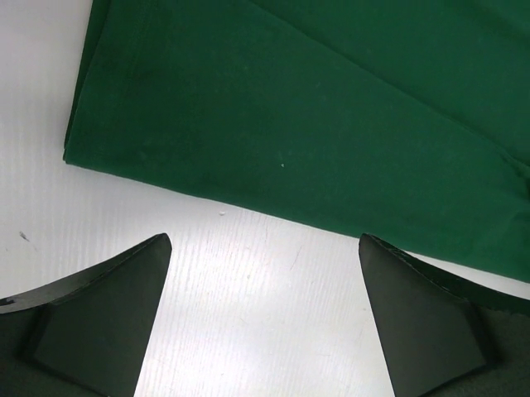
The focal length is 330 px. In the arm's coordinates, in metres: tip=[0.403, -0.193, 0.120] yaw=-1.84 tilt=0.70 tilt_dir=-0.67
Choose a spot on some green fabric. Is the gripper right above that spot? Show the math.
Green fabric: at (349, 117)
Where the gripper would land: (221, 193)
Offset right in the image ≈ 0.106 m
Offset up in the image ≈ 0.056 m
Image right, in the arm's axes = (cos(yaw), sin(yaw)) = (cos(-1.84), sin(-1.84)) = (-0.266, -0.964)
Image up, in the arm's axes = (-sin(yaw), cos(yaw)) = (0.964, -0.266)
Move = offset right × image right + offset up × image up = 0.106 × (-0.266, -0.964) + 0.056 × (0.964, -0.266) = (0.026, -0.117) m
Target = tip + move = (0.403, -0.193) + (0.026, -0.117) = (0.429, -0.310) m
Distance to move = √(0.026² + (-0.117)²) = 0.120 m
Lined up (within 0.02 m)? 0.120 ≥ 0.02, so no
